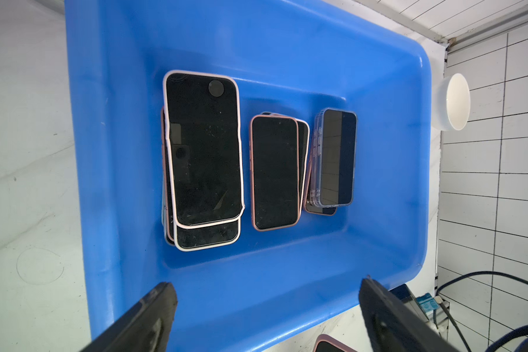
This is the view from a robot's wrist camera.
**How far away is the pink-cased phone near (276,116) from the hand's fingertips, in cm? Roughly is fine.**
Something like 22 centimetres.

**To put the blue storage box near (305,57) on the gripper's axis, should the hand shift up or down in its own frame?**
The gripper should go up.

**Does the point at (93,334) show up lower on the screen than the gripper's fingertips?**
Yes.

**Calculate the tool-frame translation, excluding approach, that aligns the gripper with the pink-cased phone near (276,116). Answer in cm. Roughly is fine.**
The gripper should go 2 centimetres to the right and 3 centimetres up.

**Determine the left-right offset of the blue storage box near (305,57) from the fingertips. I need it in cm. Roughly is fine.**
Looks like 6 centimetres to the right.

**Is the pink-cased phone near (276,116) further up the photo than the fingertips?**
Yes.

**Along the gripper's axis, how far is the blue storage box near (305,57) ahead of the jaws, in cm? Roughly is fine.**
It's 21 centimetres.

